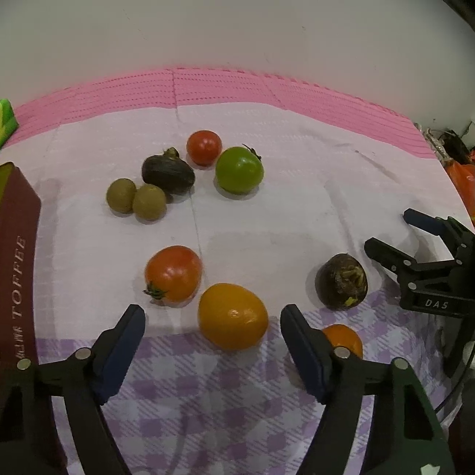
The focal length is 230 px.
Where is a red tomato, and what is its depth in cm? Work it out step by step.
Pixel: (173, 271)
Endpoints: (168, 300), (177, 245)
Size in pixels = √((177 - 168)² + (300 - 245)²) = 56 px
Real size ≈ 3.1 cm
Depth = focal length · real size / size in pixels = 230 · 3.1 / 56 = 12.7 cm
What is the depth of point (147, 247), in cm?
15.1
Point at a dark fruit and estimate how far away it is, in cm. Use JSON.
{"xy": [342, 281], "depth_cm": 13.1}
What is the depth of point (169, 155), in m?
0.15
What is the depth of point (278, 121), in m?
0.23
